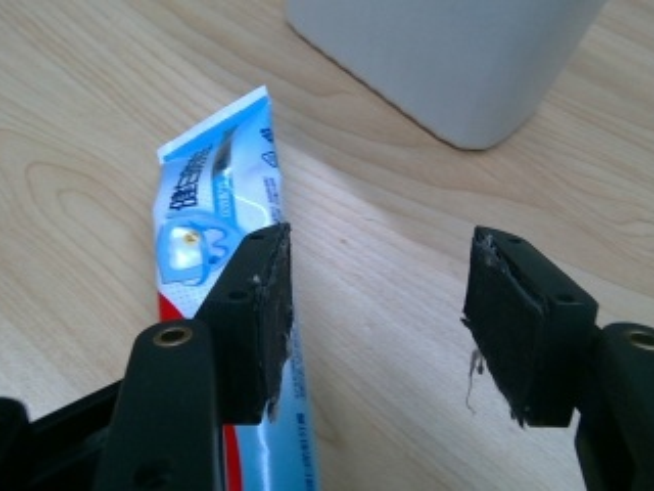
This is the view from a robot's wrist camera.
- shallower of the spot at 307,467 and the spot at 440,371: The spot at 307,467.
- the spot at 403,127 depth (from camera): 22 centimeters.
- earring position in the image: Earring not visible.
